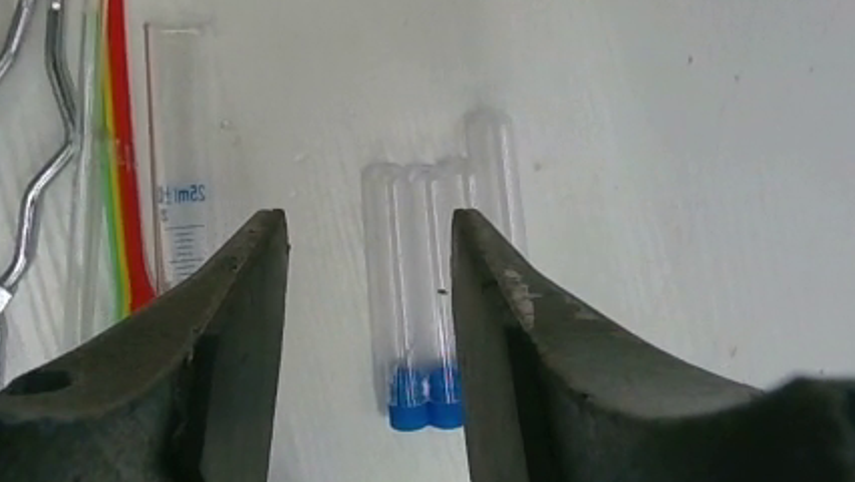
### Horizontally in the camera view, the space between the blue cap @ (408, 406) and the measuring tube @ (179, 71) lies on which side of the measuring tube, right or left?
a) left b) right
b) right

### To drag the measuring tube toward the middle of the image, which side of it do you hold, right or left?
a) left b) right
b) right

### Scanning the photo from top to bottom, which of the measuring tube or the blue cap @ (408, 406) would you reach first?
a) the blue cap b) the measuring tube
b) the measuring tube

